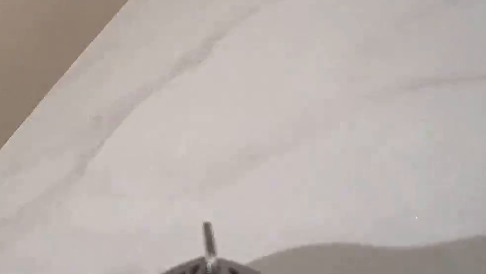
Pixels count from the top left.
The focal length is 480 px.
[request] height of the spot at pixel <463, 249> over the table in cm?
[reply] Its height is 0.0 cm.
